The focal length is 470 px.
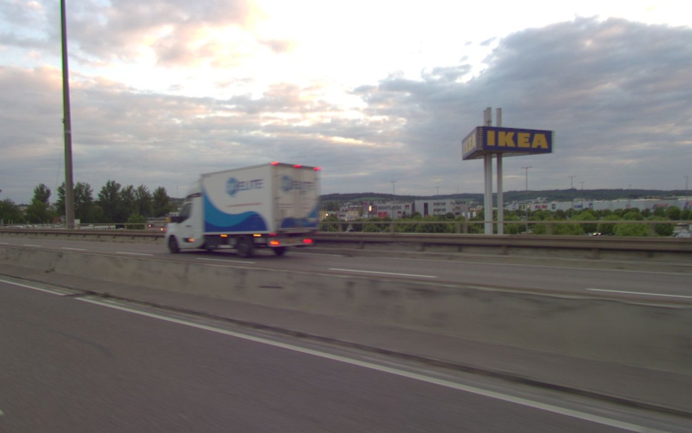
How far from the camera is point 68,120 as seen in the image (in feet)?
152

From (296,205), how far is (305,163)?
50.8 inches

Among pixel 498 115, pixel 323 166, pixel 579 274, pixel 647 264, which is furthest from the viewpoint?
pixel 498 115

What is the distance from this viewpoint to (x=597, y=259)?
12.6m

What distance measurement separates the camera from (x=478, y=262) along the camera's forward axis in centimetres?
1394

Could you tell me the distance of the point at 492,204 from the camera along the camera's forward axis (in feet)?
218

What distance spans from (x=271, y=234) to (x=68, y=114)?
4273 cm

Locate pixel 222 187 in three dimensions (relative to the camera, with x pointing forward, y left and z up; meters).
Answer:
(16.30, 4.42, 1.03)

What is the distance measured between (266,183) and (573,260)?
9070 mm

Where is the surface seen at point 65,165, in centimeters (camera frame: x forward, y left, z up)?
(4617, 2925, 520)

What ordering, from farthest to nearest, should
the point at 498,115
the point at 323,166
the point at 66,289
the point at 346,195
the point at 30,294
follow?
the point at 498,115 → the point at 346,195 → the point at 323,166 → the point at 66,289 → the point at 30,294

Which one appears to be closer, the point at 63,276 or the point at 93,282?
the point at 93,282

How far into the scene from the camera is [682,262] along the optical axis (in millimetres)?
11774

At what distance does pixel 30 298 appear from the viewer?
8.69 meters

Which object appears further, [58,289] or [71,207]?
[71,207]

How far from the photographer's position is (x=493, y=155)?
73.4m

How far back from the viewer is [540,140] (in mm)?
67654

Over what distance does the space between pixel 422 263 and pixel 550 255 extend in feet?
11.7

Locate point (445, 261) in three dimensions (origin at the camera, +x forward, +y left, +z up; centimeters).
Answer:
(1446, -299, -132)

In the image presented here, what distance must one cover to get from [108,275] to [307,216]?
5.68 meters

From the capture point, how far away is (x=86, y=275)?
1107 centimetres

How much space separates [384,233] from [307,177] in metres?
4.23

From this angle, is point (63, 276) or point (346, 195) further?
point (346, 195)
